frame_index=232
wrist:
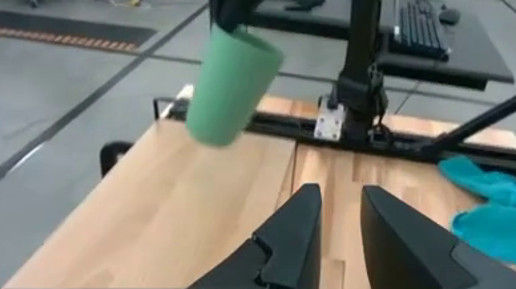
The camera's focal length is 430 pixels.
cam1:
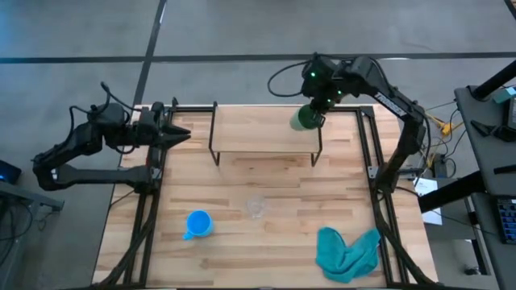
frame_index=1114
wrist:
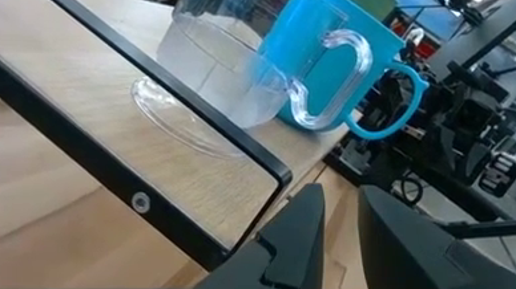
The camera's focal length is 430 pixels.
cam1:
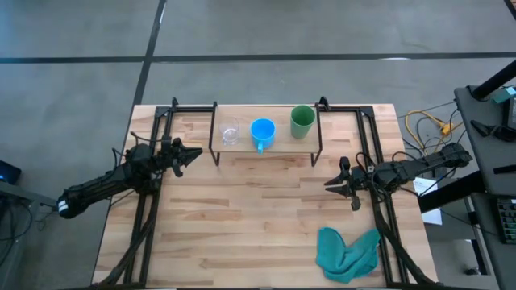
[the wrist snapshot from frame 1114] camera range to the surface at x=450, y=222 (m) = 0.76
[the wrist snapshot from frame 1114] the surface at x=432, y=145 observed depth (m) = 0.71
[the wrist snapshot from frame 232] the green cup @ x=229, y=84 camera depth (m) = 0.47
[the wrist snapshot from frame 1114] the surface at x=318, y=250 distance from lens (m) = 0.08
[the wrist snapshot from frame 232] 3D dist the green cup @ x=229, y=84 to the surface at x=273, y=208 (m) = 0.14
